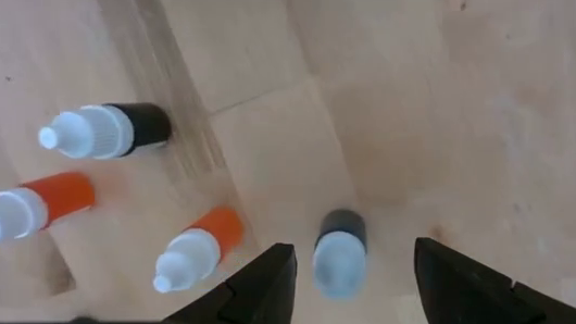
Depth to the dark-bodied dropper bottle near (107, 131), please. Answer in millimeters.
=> It's roughly 110 mm from the lens.
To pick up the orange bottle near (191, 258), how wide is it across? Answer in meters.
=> Around 0.017 m, I'd say.
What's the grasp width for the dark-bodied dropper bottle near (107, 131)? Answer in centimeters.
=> Maybe 1.7 cm.
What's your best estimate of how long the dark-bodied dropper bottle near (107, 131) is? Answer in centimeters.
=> Approximately 4.6 cm.
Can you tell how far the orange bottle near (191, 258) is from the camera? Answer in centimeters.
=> About 11.3 cm from the camera.
